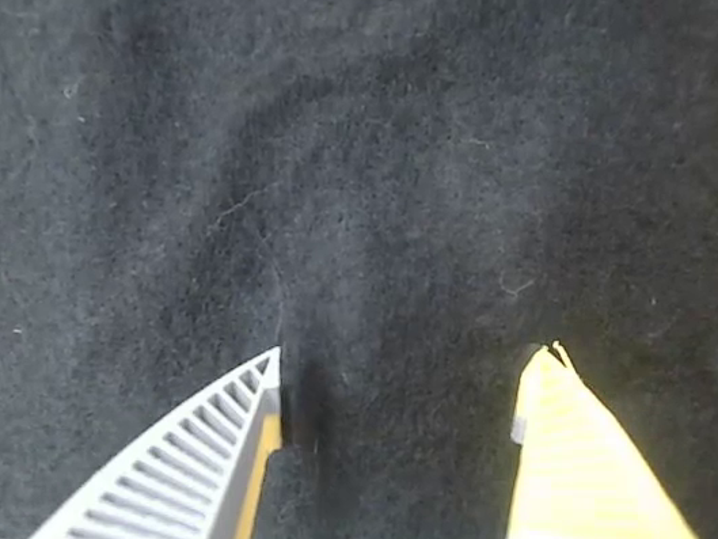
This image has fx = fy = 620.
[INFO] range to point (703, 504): 13 centimetres.
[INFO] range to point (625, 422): 13 centimetres.
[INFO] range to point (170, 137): 13 centimetres.
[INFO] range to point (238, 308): 13 centimetres.
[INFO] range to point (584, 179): 13 centimetres.
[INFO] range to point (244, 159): 13 centimetres.
